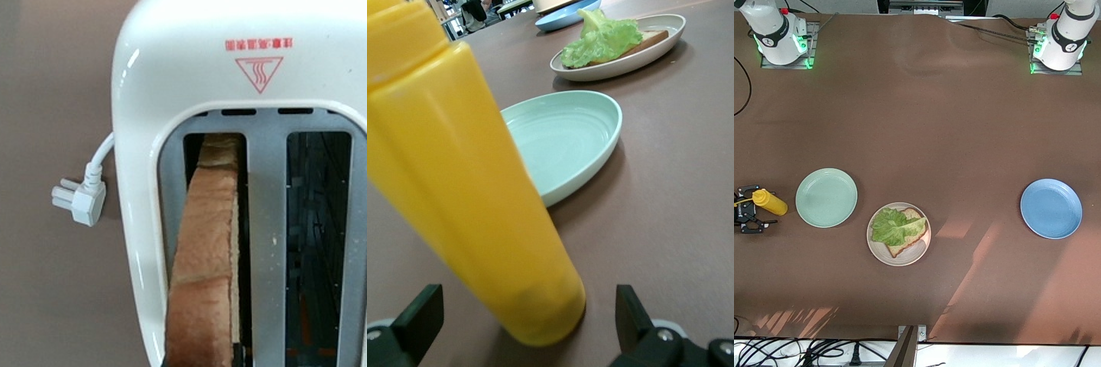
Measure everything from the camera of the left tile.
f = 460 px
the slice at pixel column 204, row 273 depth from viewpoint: 141 mm
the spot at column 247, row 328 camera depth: 221 mm
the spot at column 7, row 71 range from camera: 359 mm
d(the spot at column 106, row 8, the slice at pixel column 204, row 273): 247 mm
